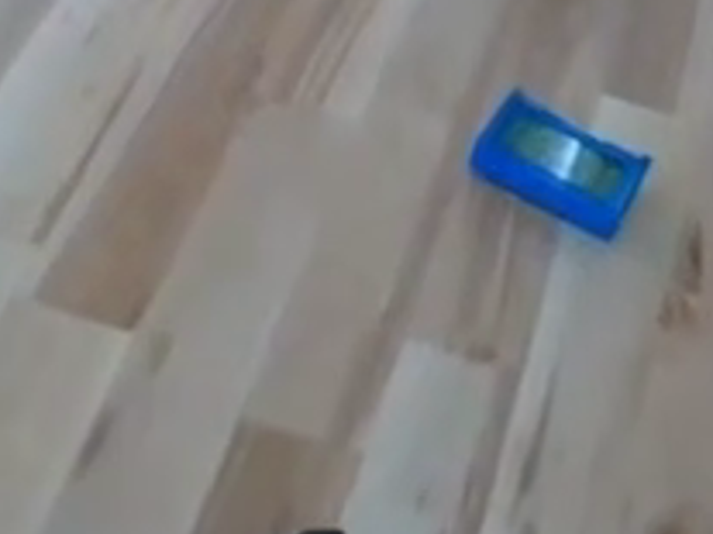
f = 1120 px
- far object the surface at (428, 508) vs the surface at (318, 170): The surface at (318, 170).
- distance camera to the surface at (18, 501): 355 millimeters.
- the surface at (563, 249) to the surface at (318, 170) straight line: 99 millimeters.
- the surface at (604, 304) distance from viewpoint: 417 millimeters.
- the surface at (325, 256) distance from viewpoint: 419 millimeters.
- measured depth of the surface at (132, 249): 414 millimeters.
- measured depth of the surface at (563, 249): 430 millimeters.
